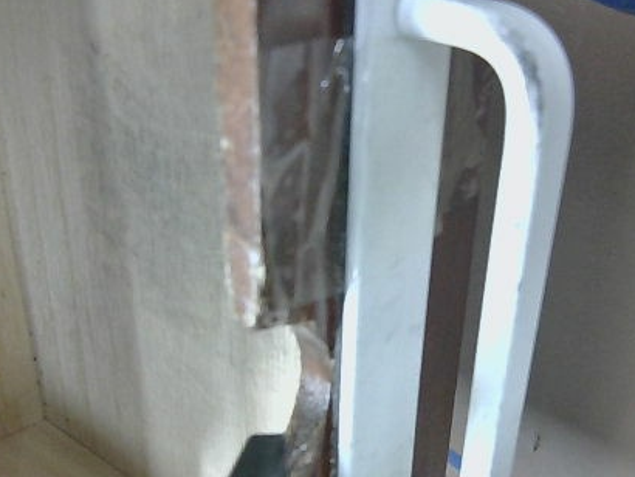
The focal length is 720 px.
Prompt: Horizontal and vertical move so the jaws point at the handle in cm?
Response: right: 0.6 cm and up: 8.1 cm

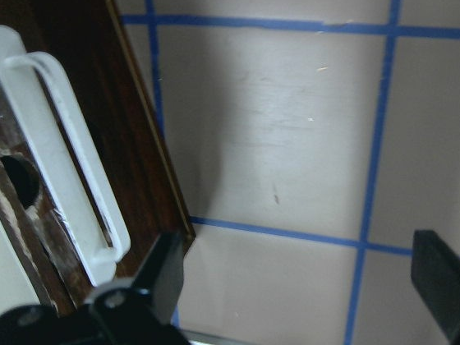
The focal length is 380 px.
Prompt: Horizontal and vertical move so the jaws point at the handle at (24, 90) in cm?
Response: left: 18.0 cm and up: 5.4 cm

